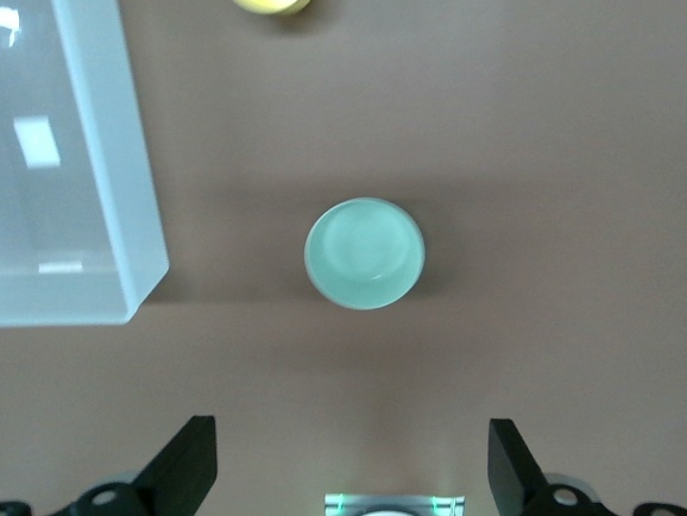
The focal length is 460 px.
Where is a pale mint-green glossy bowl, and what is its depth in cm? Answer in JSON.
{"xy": [365, 246], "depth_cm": 51.6}
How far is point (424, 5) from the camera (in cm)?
43.1
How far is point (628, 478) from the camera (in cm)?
64.1
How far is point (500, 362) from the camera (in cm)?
57.6
